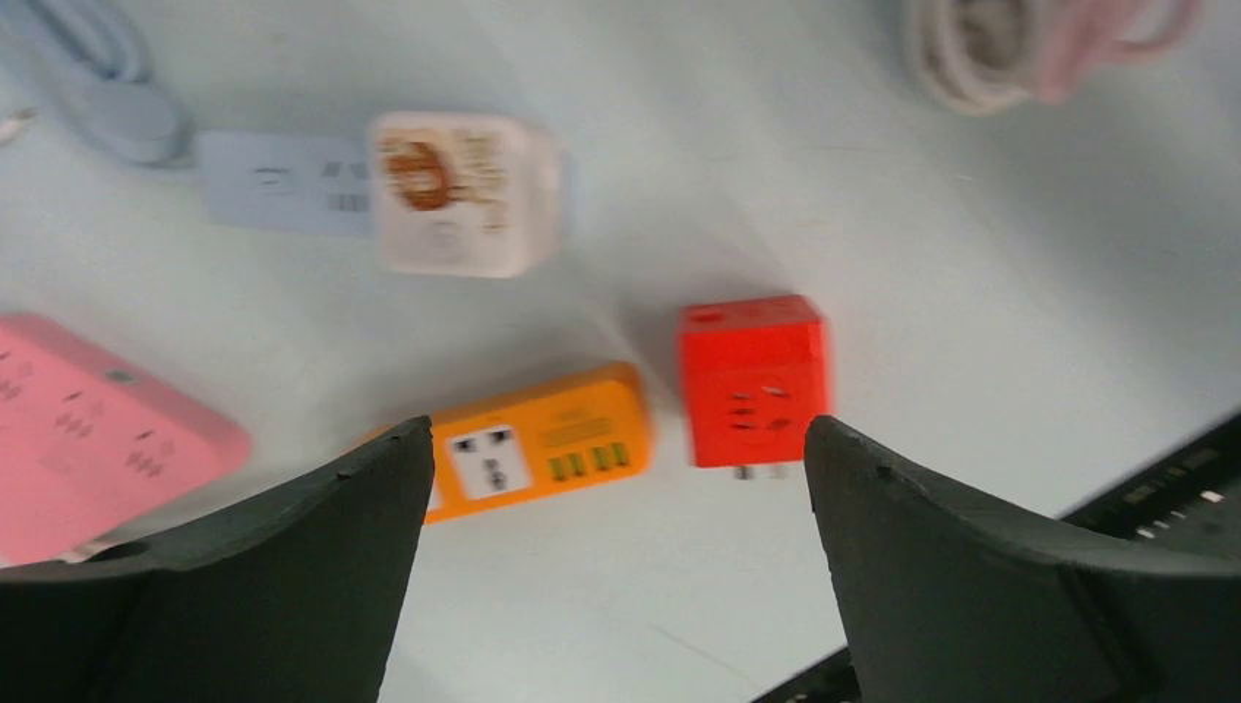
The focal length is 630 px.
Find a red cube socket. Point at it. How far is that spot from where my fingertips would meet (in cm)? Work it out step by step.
Where the fingertips would meet: pixel (618, 433), depth: about 14.9 cm
Red cube socket: pixel (755, 388), depth: about 25.3 cm
Forward = object depth - fingertip depth = 25.3 - 14.9 = 10.4 cm
Right of the fingertips: about 5.4 cm
Down from the fingertips: about -0.4 cm
Total distance = sqrt(forward^2 + right^2 + down^2) = sqrt(10.4^2 + 5.4^2 + (-0.4)^2) = 11.7 cm
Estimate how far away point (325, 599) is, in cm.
9.5
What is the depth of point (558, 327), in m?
0.318
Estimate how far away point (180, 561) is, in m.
0.067
